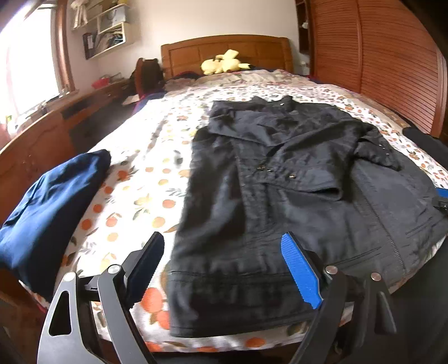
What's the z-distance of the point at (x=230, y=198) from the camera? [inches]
8.3
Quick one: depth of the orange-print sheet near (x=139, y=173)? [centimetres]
31.3
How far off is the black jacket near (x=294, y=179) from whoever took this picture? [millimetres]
240
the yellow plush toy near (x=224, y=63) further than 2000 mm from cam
No.
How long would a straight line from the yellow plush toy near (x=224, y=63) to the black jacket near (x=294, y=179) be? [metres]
1.695
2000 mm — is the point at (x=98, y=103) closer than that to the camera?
Yes.
